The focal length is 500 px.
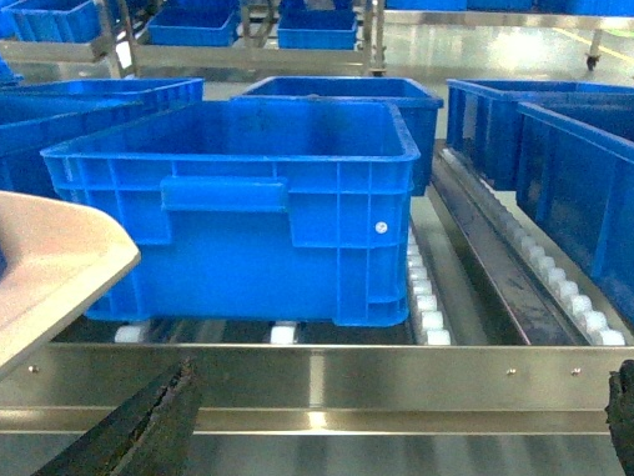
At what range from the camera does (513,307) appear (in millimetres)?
465

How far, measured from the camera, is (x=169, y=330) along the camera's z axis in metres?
0.494

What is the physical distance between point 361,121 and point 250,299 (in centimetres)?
43.6

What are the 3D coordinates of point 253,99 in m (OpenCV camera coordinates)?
(-0.099, -0.221, 0.821)

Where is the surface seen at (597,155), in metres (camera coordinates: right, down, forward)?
(0.317, -0.093, 0.545)

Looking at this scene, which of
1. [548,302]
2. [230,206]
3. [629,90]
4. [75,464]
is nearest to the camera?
[75,464]

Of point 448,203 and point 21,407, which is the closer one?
point 21,407

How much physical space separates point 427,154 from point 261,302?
515 mm

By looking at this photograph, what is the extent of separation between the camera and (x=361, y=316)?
18.22 inches

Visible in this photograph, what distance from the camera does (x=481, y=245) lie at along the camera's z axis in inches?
24.52

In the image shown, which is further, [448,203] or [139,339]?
[448,203]

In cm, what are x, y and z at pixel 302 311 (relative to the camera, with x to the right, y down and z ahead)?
(-1.3, 7.0, 46.9)

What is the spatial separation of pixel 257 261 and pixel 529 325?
25.2cm

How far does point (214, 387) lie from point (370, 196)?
20.9 cm

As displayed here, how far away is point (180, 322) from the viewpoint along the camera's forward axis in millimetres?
489

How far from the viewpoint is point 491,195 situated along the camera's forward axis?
897 millimetres

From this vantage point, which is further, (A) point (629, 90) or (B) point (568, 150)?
(A) point (629, 90)

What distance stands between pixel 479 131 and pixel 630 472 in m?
0.970

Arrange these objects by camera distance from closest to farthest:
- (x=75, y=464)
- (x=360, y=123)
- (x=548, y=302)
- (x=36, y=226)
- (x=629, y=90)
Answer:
1. (x=75, y=464)
2. (x=36, y=226)
3. (x=548, y=302)
4. (x=360, y=123)
5. (x=629, y=90)

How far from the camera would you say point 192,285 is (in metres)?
0.469

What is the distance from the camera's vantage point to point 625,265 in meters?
0.487

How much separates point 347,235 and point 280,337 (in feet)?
0.392

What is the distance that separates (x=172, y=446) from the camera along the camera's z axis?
8.6 cm
